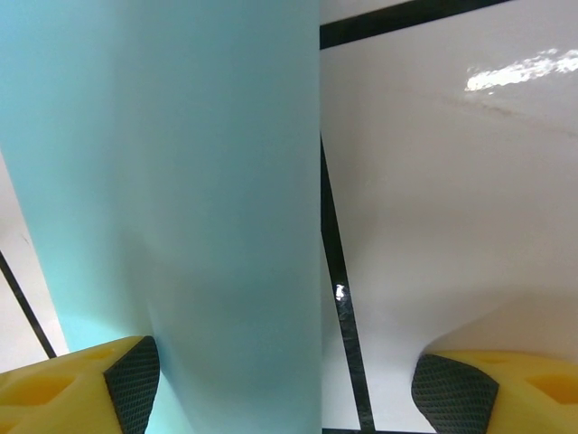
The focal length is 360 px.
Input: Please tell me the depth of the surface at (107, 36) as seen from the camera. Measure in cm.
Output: 6.5 centimeters
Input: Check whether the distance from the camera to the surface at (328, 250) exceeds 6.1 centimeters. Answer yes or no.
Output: yes
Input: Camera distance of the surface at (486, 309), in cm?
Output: 7.4 centimeters
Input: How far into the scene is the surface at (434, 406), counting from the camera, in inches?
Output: 3.2 inches
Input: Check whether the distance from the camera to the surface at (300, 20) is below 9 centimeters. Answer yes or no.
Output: yes
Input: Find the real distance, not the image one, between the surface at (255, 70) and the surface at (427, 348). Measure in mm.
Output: 70 millimeters
